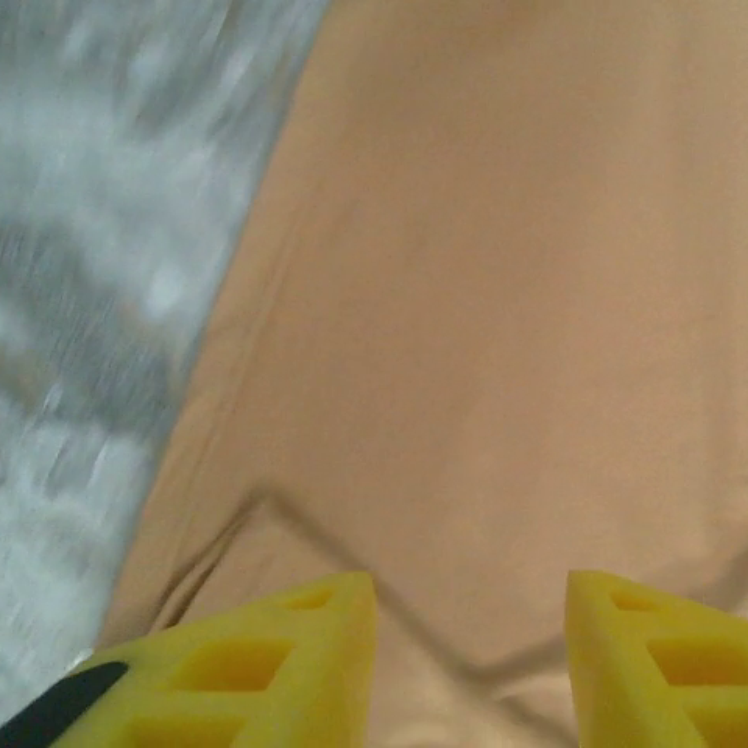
Operator: From the fingertips, how far forward (along the gripper axis) is the crinkled grey-white cover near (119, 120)? No need to be exact. Don't use digits.
Robot: Thirteen centimetres
Operator: How far must I translate sideways so my jaws align with the crinkled grey-white cover? No need to be exact. Don't use digits.
Robot: Eleven centimetres to the left
Operator: Can you confirm the cloth near (586, 295) lies to the right of the end effector?
Robot: Yes
